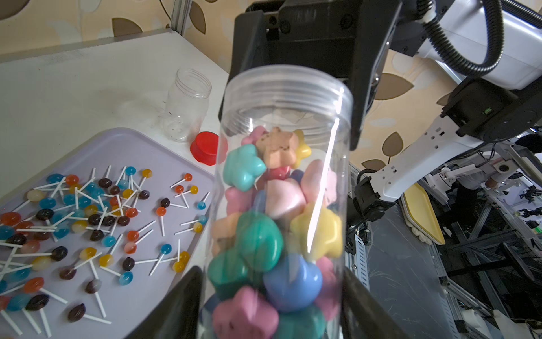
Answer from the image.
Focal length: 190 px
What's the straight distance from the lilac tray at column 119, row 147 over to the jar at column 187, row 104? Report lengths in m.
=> 0.139
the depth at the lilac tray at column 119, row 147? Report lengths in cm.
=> 33.6
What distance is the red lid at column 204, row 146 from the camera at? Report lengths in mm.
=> 404
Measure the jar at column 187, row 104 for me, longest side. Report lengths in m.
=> 0.141
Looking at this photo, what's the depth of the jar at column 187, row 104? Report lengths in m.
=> 0.347
